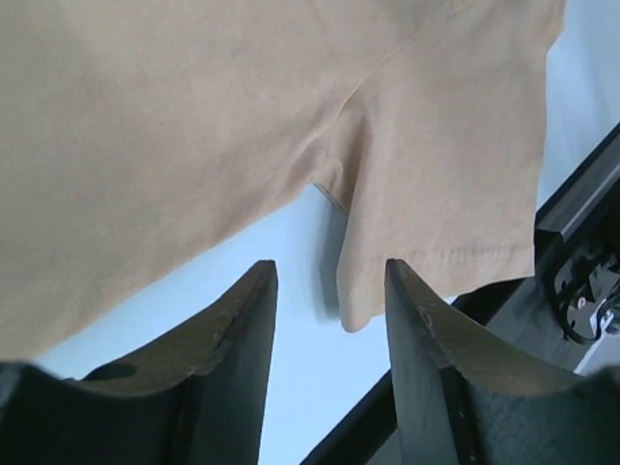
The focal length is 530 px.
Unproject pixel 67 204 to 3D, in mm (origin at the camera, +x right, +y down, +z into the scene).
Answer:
(-82, -10, 182)

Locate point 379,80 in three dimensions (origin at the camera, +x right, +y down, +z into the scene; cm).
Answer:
(3.3, -7.2, 24.7)

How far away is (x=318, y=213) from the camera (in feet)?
0.81

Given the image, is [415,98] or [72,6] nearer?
[72,6]

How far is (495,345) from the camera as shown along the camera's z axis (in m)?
0.09

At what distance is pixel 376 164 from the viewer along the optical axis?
0.819 ft

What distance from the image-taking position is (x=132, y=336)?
0.678ft

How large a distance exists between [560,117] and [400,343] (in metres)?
0.30

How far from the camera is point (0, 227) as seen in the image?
17.2 cm

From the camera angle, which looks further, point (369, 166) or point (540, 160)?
point (540, 160)

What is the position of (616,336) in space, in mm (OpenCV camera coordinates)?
(271, 92, 457)

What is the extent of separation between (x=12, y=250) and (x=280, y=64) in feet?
0.39

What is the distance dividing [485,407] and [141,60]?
0.17m

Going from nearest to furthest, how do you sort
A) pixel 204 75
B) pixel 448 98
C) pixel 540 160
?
pixel 204 75
pixel 448 98
pixel 540 160

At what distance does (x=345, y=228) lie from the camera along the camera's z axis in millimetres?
258

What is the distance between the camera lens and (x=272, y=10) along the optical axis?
0.689ft

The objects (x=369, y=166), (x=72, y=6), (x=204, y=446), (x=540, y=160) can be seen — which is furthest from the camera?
(x=540, y=160)

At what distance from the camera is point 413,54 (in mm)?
258

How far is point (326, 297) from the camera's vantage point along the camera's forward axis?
25.9 centimetres

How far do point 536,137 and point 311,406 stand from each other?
219 mm

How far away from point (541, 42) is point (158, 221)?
0.844 ft

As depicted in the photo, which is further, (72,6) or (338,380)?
(338,380)

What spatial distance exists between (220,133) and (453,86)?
0.459 ft
